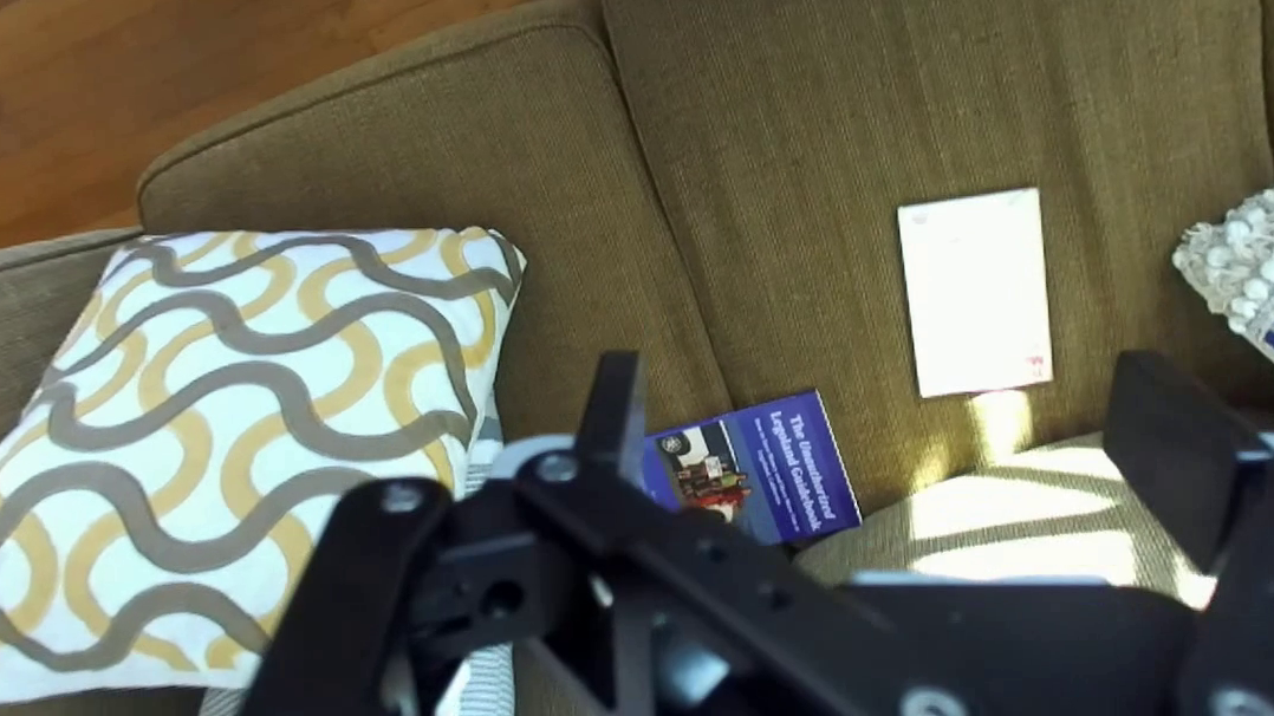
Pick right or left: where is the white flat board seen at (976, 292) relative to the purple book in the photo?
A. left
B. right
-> B
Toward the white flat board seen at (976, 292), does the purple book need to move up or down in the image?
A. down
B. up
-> B
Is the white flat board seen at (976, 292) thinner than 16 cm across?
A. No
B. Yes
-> B
